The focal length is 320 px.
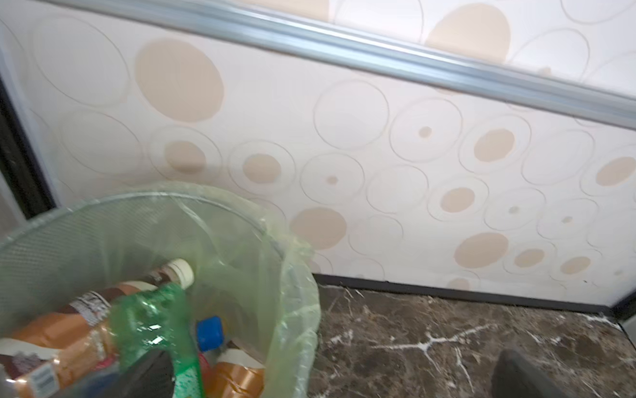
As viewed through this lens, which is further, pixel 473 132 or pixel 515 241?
pixel 515 241

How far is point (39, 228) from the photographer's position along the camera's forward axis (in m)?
0.287

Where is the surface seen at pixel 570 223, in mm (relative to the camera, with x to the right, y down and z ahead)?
(476, 42, 590)

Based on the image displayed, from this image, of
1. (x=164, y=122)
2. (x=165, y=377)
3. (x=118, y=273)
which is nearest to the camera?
(x=165, y=377)

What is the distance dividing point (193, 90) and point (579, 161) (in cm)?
58.6

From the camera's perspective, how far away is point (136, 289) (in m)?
0.330

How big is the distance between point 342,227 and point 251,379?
31.3 centimetres

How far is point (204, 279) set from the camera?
1.283 ft

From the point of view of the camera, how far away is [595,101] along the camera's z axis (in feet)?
1.261

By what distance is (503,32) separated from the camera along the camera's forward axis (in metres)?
0.361

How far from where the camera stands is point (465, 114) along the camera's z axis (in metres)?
0.439

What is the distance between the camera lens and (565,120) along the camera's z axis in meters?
0.445

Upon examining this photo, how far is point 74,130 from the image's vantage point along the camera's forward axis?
1.490 ft

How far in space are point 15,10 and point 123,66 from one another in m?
0.107

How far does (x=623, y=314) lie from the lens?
29.32 inches

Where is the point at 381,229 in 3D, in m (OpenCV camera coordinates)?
(0.119, 0.052, 0.600)

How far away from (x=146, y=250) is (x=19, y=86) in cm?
26.5

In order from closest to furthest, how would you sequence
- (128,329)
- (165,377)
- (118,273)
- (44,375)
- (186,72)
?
1. (165,377)
2. (44,375)
3. (128,329)
4. (118,273)
5. (186,72)

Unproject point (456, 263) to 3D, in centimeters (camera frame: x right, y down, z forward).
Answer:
(29.0, 12.4, 66.9)

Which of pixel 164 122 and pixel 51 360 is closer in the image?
pixel 51 360

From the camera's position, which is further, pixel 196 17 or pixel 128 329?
pixel 196 17

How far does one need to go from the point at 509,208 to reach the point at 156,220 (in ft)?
1.825

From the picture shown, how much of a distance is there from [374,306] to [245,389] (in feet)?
1.144
